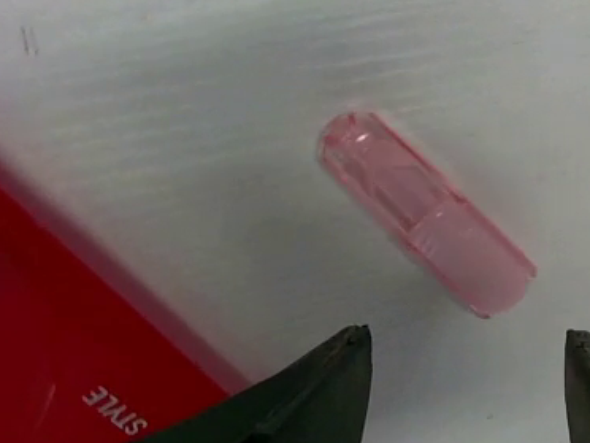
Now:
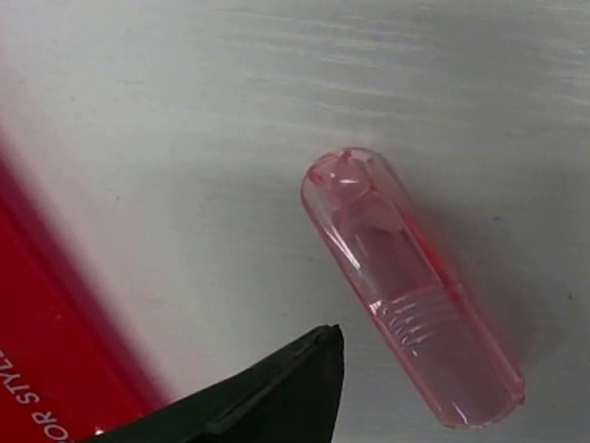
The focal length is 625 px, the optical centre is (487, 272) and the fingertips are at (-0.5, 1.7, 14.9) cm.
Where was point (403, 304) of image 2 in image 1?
[425, 223]
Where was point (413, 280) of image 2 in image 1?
[429, 201]
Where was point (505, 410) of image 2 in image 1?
[525, 287]
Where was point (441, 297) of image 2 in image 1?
[455, 209]
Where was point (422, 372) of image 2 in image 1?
[453, 274]
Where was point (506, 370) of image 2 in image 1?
[519, 254]
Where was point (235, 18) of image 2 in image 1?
[232, 33]
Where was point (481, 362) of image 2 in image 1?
[497, 252]
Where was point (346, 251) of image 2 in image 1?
[368, 193]
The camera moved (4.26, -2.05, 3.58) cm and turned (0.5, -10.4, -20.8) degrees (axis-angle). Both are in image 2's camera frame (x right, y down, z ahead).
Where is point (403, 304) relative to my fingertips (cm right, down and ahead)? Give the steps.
Same point in image 1: (425, 223)
Lens distortion: small
Without the rotation = (425, 223) rotated by (-0.5, 10.4, 20.8) degrees = (557, 230)
Shift in x = 557 - 403 = 154 px
Pixels from centre = 557 - 487 = 70 px
Depth = (focal length · move right - pixels from centre · move ahead) / shift = (625 · 4.26 - 70 · 3.58) / 154 = (2662.5 - 250.6) / 154 = 2411.9 / 154 = 15.7 cm
Right of the camera = (x - centre x) · depth / focal length = (403 - 487) · 15.7 / 625 = -2.1 cm
Down from the camera = (y - centre y) · depth / focal length = (304 - 272) · 15.7 / 625 = 0.8 cm
From the fingertips = (right, down, depth) - fingertips = (-2.1, 0.8, 15.7) - (-0.5, 1.7, 14.9) = (-1.6, -0.9, 0.8) cm
Between the fingers? maybe
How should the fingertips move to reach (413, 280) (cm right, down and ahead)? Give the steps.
Same point in image 1: (429, 201)
Lens distortion: small
Without the rotation = (429, 201) rotated by (-0.5, 10.4, 20.8) degrees = (568, 211)
Shift in x = 568 - 413 = 155 px
Pixels from centre = 568 - 487 = 81 px
Depth = (focal length · move right - pixels from centre · move ahead) / shift = (625 · 4.26 - 81 · 3.58) / 155 = (2662.5 - 289.98) / 155 = 2372.52 / 155 = 15.3 cm
Right of the camera = (x - centre x) · depth / focal length = (413 - 487) · 15.3 / 625 = -1.8 cm
Down from the camera = (y - centre y) · depth / focal length = (280 - 272) · 15.3 / 625 = 0.2 cm
From the fingertips = (right, down, depth) - fingertips = (-1.8, 0.2, 15.3) - (-0.5, 1.7, 14.9) = (-1.3, -1.5, 0.4) cm
Between the fingers? maybe
